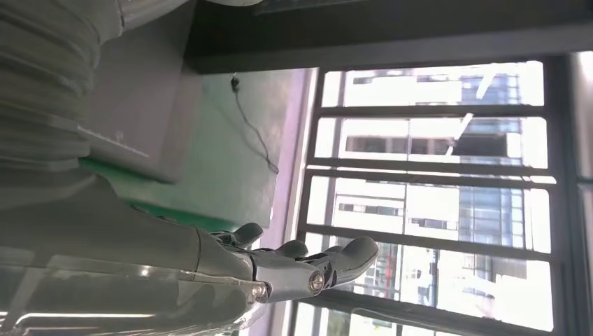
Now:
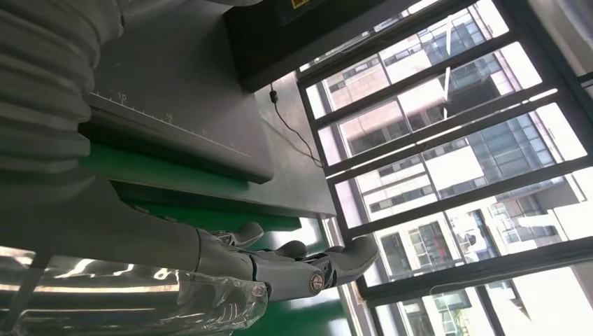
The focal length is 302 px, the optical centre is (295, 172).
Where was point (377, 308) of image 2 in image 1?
[300, 303]
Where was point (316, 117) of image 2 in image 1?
[324, 105]
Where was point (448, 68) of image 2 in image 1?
[470, 114]
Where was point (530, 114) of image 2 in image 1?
[524, 189]
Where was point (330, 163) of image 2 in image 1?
[317, 155]
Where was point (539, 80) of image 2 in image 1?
[545, 165]
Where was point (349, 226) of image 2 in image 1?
[309, 221]
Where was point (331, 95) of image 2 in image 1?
[351, 88]
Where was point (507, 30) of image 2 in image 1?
[541, 104]
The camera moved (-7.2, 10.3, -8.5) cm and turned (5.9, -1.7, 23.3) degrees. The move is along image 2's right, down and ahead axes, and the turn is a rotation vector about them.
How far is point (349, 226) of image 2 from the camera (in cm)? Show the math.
In image 1: (309, 221)
Lens distortion: small
With the camera's turn undone = (309, 221) rotated by (-5.9, 1.7, -23.3) degrees = (343, 241)
Shift in y = 241 - 226 = 15 px
Pixels from centre = 241 - 172 = 69 px
Depth = (focal length * move down - pixels from centre * move ahead) / shift = (302 * 10.3 - 69 * (-8.5)) / 15 = (3110.6 - (-586.5)) / 15 = 3697.1 / 15 = 246.5 cm
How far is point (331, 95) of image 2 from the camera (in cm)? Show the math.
In image 1: (351, 88)
Lens distortion: small
With the camera's turn undone = (351, 88) rotated by (-5.9, 1.7, -23.3) degrees = (328, 103)
Shift in y = 103 - 95 = 8 px, too small to triangulate
Depth by eye ~ 268.2 cm
